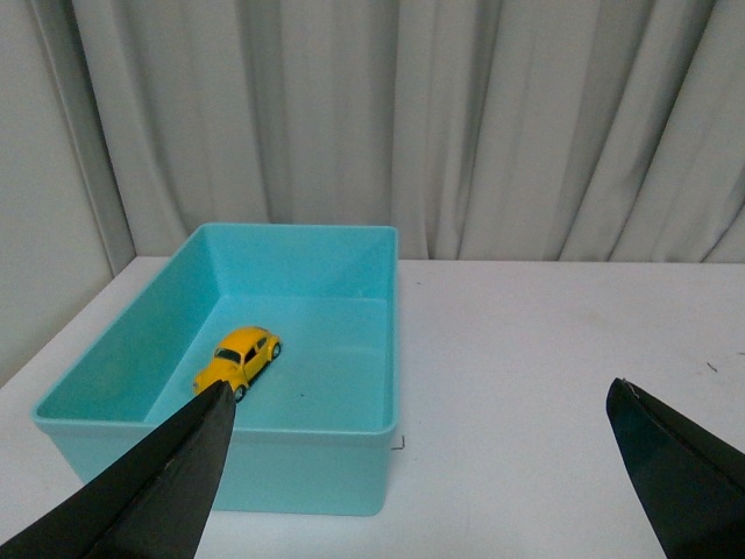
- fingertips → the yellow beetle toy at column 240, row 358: 35 cm.
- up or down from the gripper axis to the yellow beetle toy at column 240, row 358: Down.
